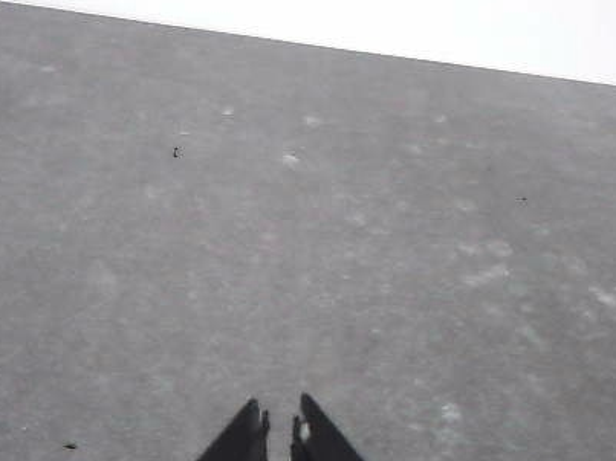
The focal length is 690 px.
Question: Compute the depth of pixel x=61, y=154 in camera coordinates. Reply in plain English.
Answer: The depth is 0.434 meters.

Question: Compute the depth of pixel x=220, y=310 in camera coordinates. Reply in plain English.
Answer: The depth is 0.327 meters.

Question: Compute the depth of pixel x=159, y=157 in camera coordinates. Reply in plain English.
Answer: The depth is 0.451 meters.

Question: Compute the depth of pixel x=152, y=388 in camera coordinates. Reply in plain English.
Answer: The depth is 0.277 meters.

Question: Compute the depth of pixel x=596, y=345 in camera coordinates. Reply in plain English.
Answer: The depth is 0.354 meters.

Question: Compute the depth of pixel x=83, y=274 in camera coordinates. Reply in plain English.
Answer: The depth is 0.334 meters.

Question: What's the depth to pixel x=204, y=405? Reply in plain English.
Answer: Around 0.273 meters.

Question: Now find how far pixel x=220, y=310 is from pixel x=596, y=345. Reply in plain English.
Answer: That's roughly 0.189 meters.

